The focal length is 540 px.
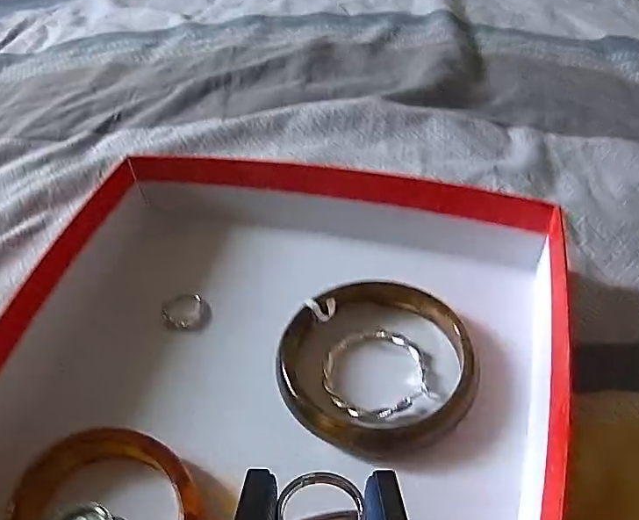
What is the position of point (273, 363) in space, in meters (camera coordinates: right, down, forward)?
(-0.018, 0.040, 0.208)

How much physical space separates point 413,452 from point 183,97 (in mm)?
313

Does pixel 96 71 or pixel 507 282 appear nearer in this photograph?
pixel 507 282

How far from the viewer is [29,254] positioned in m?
0.269

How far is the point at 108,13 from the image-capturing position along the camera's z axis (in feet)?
2.204

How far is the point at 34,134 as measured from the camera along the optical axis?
38.1 centimetres

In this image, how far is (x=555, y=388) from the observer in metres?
0.159

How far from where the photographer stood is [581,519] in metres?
0.146

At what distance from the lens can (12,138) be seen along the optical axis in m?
0.382

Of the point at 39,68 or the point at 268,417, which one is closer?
the point at 268,417

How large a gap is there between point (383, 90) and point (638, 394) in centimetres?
27.1

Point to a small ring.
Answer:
(319,510)

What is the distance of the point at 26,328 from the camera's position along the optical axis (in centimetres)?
19.8

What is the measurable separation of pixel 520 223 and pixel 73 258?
7.68 inches

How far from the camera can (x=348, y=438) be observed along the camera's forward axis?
0.587ft

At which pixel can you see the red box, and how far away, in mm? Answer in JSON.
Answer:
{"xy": [559, 311], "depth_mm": 176}

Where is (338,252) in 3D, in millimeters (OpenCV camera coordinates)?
(9, -3, 248)

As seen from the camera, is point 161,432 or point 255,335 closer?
point 161,432

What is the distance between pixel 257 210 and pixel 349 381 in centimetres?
10.0
